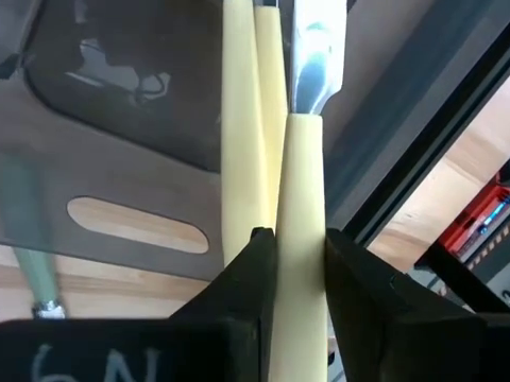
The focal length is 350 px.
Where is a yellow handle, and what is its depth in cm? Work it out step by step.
Location: (300, 316)
Edges: (277, 248), (323, 248)
Size in pixels = 323 - 277 = 46 px
Actual size ≈ 1.3 cm
Depth = focal length · actual size / size in pixels = 350 · 1.3 / 46 = 9.9 cm
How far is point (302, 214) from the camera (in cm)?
9.6
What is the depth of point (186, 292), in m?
0.26
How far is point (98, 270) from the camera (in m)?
0.22
